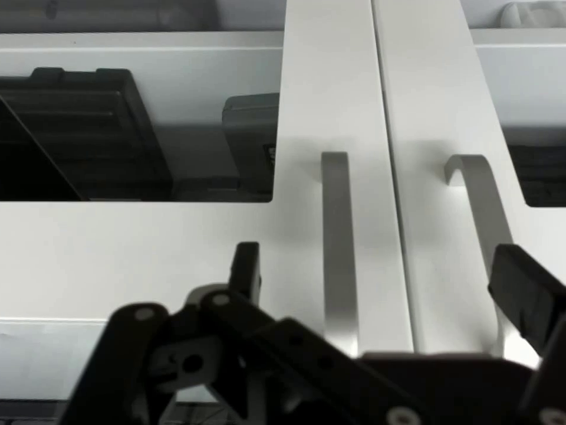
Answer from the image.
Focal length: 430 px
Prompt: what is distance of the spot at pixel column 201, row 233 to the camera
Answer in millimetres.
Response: about 216 mm

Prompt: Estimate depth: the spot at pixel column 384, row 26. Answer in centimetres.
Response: about 31.1 cm

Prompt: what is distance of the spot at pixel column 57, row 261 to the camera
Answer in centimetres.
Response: about 21.1 cm

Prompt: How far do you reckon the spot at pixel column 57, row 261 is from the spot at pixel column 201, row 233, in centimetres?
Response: about 6.9 cm

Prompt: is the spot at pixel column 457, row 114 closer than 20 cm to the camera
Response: no

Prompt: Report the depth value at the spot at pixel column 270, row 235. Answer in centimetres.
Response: about 21.4 cm

